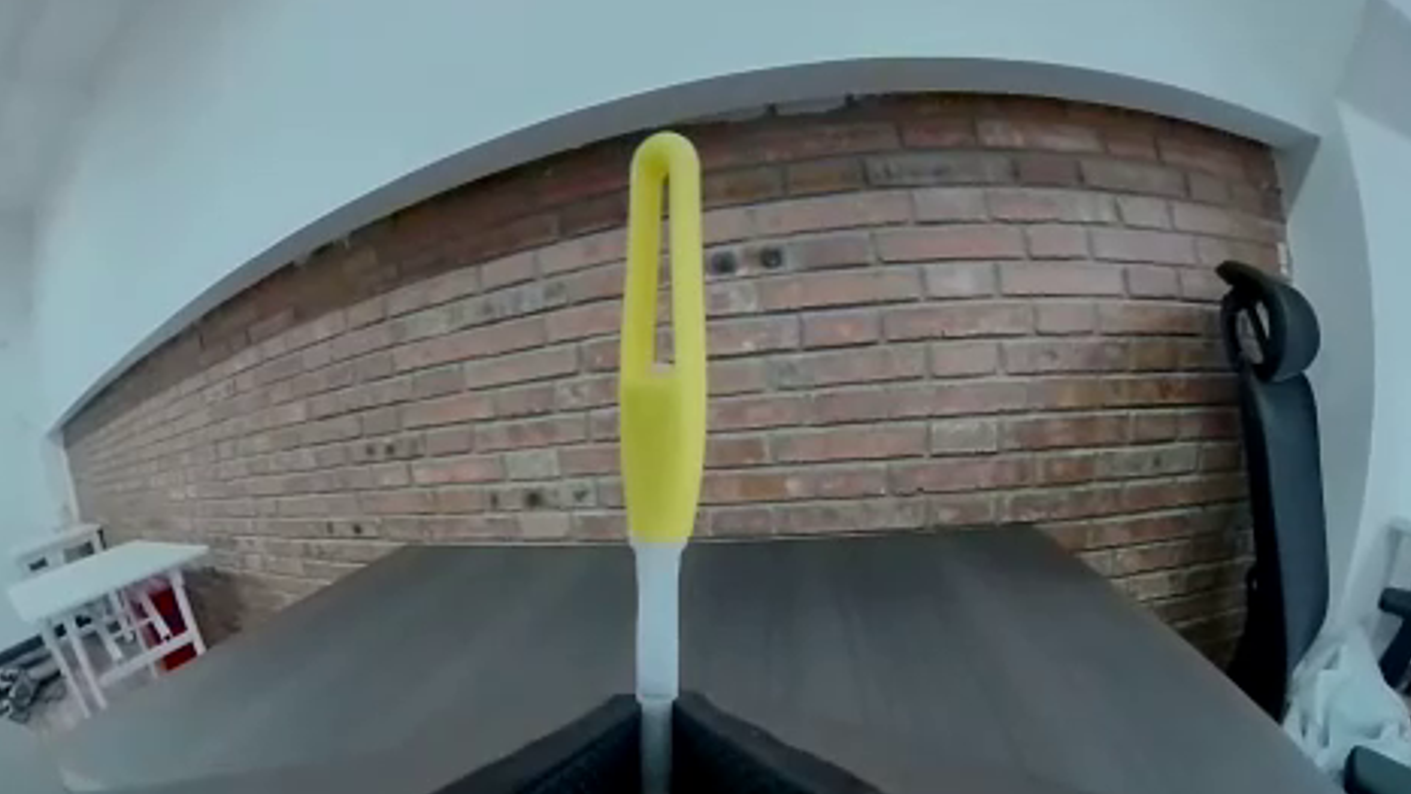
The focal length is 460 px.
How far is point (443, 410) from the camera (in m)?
0.829
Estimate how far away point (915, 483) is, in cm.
65.7
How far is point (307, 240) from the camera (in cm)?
73.2
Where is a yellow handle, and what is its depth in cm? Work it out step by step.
Position in the image: (664, 398)
Edge pixels: (622, 337), (703, 337)
Span in the image = 703 − 622 = 81 px
Physical span ≈ 1.8 cm
Depth = focal length × physical span / span in the image = 460 × 1.8 / 81 = 10.2 cm
